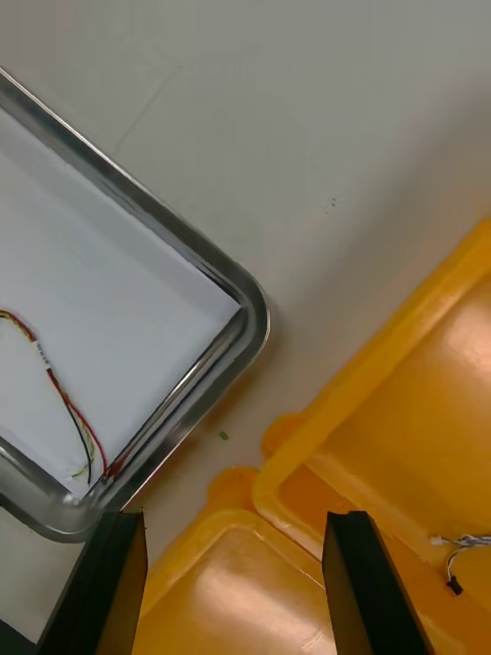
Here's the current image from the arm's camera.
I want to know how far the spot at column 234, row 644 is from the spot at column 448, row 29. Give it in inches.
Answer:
~19.5 in.
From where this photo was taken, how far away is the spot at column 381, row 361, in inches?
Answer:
~9.0 in.
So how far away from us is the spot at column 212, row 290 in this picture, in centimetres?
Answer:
~29.0 cm.
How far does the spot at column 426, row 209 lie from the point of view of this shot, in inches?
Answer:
~10.7 in.
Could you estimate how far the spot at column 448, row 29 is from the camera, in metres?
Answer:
~0.249 m.
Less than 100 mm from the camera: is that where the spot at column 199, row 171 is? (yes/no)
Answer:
No.
